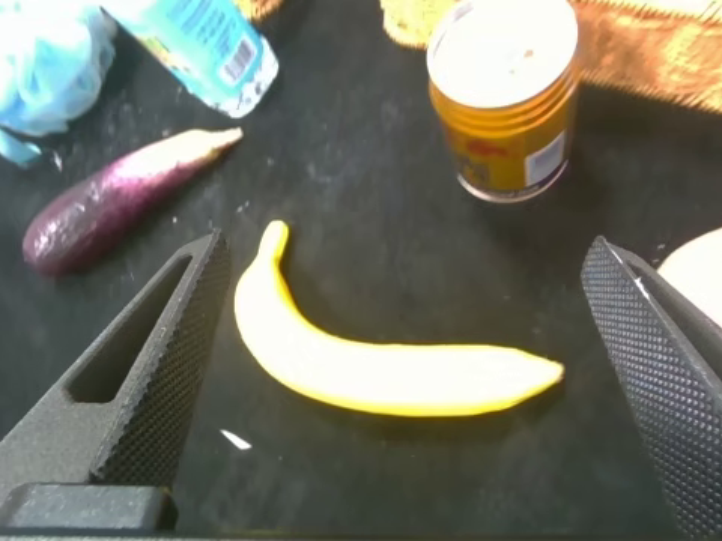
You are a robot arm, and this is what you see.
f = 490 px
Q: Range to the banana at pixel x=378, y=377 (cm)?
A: 23.9
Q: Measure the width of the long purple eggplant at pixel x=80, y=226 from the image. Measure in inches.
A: 1.5
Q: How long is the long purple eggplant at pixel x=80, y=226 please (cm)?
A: 14.9
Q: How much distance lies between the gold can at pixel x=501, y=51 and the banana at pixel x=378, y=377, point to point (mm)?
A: 155
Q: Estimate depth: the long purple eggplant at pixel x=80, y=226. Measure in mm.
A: 326
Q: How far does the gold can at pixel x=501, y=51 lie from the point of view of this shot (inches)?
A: 7.8
